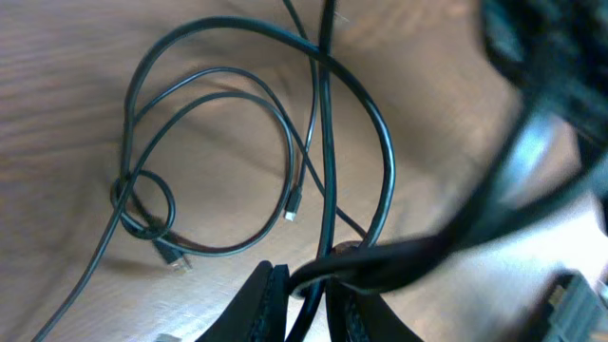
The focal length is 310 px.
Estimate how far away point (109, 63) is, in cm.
25.3
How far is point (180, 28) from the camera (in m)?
0.282
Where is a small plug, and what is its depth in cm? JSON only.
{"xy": [294, 199], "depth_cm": 28.9}
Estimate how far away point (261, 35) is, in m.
0.321
